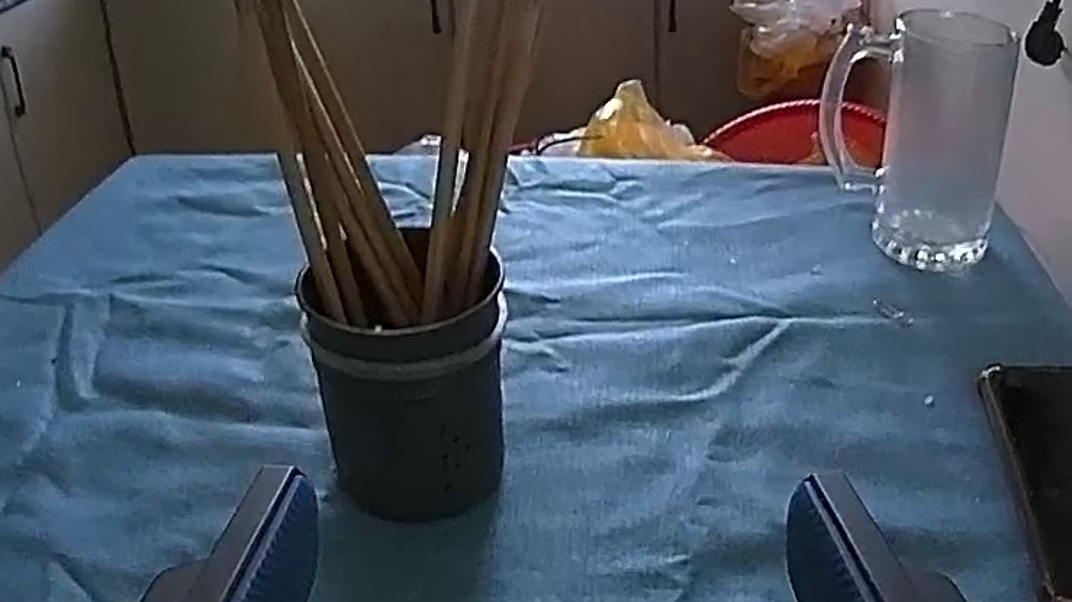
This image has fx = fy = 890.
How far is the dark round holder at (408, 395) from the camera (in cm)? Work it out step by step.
Real span ≈ 7.2 cm
Opposite edges: (321, 400), (501, 386)
Span in the image = √((501 − 321)² + (400 − 386)²) = 181 px
Depth = focal length × real span ÷ span in the image = 890 × 7.2 ÷ 181 = 35.4 cm
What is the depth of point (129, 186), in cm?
66.6
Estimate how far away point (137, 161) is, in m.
0.711
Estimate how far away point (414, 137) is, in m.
1.693
